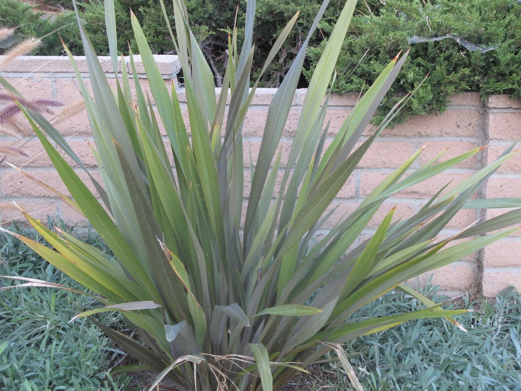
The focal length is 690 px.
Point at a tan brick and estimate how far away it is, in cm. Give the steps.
Location: (413, 190)
Endpoints: (360, 185), (469, 175)
Size in the image = sqrt((469 - 360)^2 + (185 - 175)^2) = 109 px
Real size ≈ 37.0 cm
Depth = focal length * real size / size in the image = 690 * 37.0 / 109 = 234.2 cm
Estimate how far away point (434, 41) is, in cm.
216.0
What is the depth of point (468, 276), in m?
2.365
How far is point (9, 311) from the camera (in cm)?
199.8
